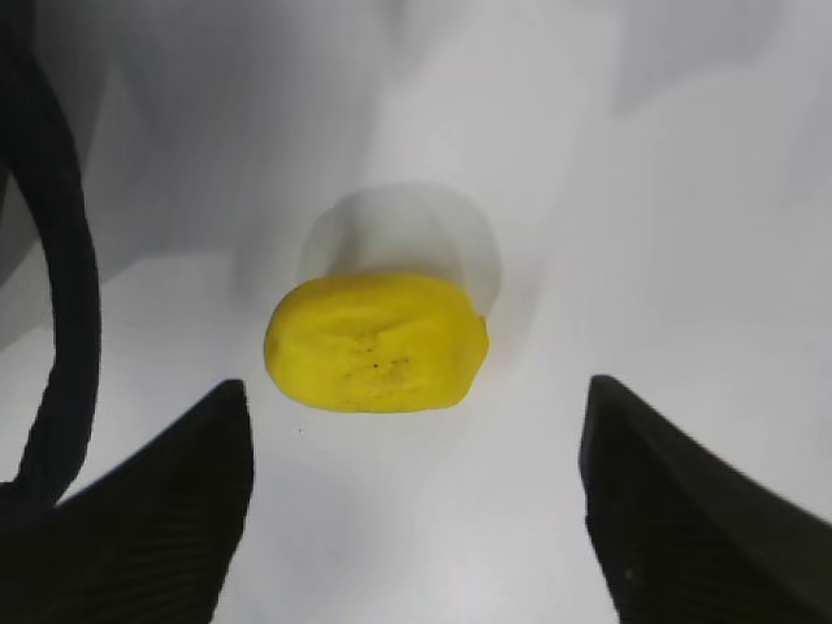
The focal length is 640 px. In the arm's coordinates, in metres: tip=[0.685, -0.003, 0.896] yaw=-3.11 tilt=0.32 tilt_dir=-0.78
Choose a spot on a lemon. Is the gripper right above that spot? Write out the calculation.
Lemon: pixel (377, 341)
Where the gripper would land: (461, 328)
Error right in the picture ≈ -0.022 m
Error up in the picture ≈ -0.001 m
Picture right, in the arm's axes = (cos(yaw), sin(yaw)) = (cos(-3.11), sin(-3.11)) = (-1.000, -0.032)
Picture up, in the arm's axes = (-sin(yaw), cos(yaw)) = (0.032, -1.000)
Move = error right * picture right + error up * picture up = -0.022 * (-1.000, -0.032) + (-0.001) * (0.032, -1.000) = (0.022, 0.002) m
New position = tip + move = (0.685, -0.003) + (0.022, 0.002) = (0.707, -0.001) m
Length of the move = sqrt(0.022^2 + 0.002^2) = 0.022 m
Lined up (within 0.02 m)? 0.022 >= 0.02, so no
